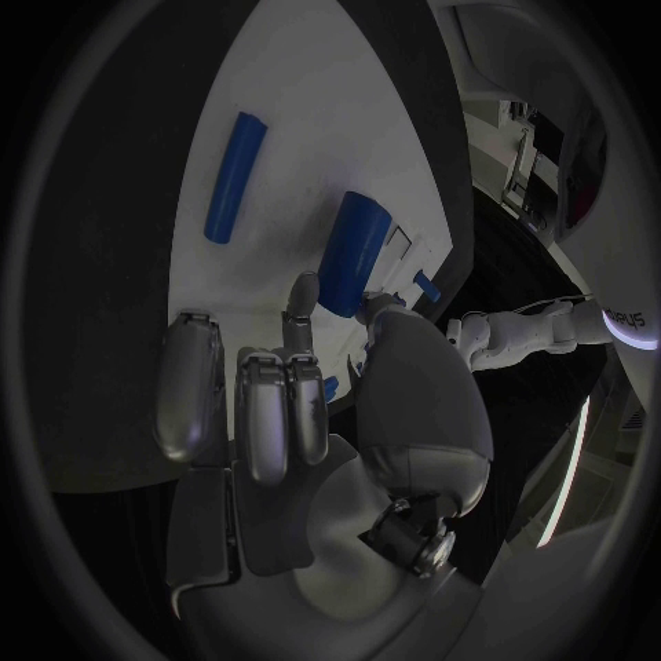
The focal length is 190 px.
| the thin blue rod at (234, 176) camera distance | 6.6cm |
| which farther the spot at (391, 248) vs the thick blue cylinder at (355, 245) | the spot at (391, 248) |
| the spot at (395, 251) z distance from camera | 16.7cm |
| farther from viewpoint the spot at (481, 241) vs the spot at (412, 176) | the spot at (481, 241) |
| how much farther the spot at (478, 357) is than the spot at (284, 291) | 21.7cm |
| the spot at (340, 138) depth | 9.3cm |
| 3D distance between the thick blue cylinder at (355, 245) and the thin blue rod at (234, 176) | 7.4cm |
| d(the spot at (478, 357), the spot at (412, 176)) | 40.5cm |
